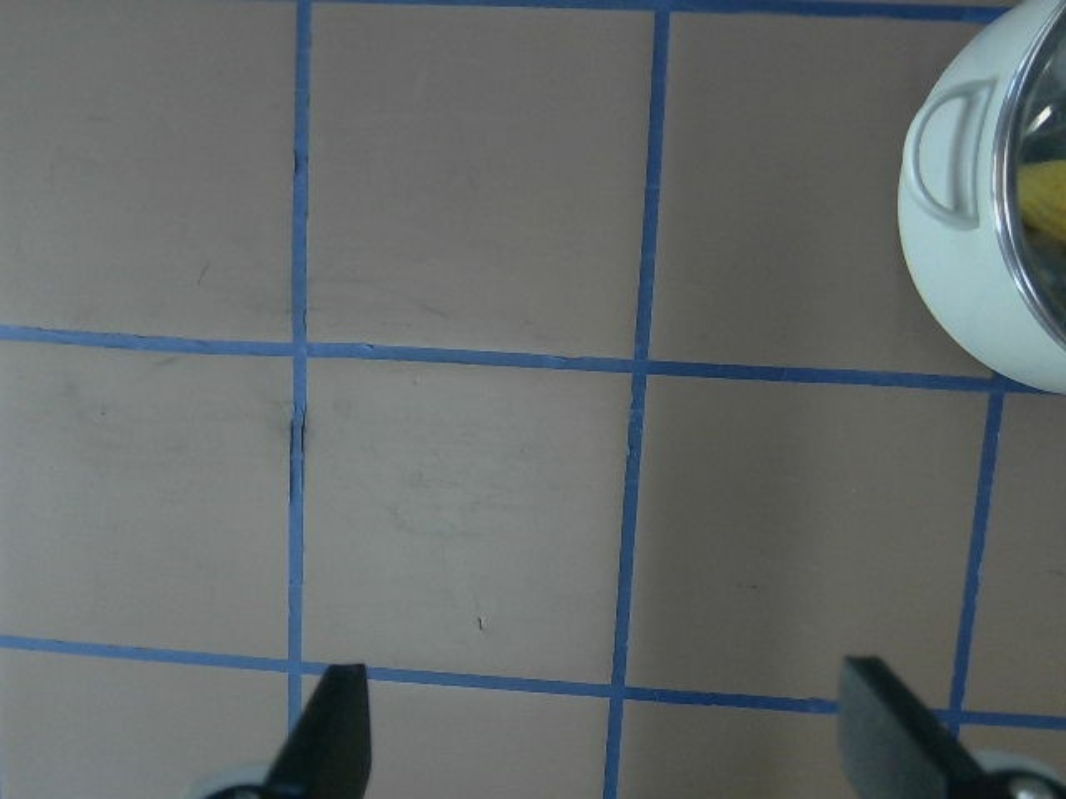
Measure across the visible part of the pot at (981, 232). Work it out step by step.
Real size ≈ 19.4 cm
Edges: (981, 32), (981, 362)
Apparent size = 362 - 32 = 330 px
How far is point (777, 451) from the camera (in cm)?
53.2
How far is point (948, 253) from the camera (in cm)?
43.8
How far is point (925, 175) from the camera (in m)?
0.41
